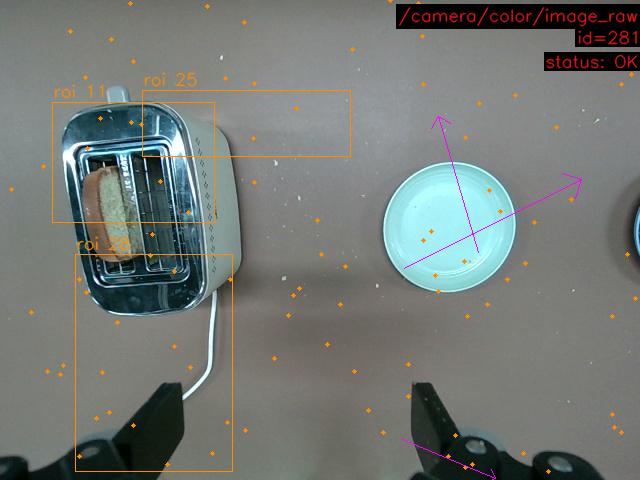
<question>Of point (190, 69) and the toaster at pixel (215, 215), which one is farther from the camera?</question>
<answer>point (190, 69)</answer>
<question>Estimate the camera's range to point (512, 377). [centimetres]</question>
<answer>64.1</answer>
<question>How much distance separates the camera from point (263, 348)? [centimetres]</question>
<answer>65.7</answer>
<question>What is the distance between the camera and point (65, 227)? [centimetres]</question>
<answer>64.2</answer>
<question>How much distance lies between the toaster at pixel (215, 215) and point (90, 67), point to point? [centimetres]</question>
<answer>34.1</answer>
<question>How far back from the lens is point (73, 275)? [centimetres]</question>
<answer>65.5</answer>
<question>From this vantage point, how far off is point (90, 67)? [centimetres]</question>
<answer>59.7</answer>
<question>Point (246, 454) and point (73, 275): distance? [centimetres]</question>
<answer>43.6</answer>
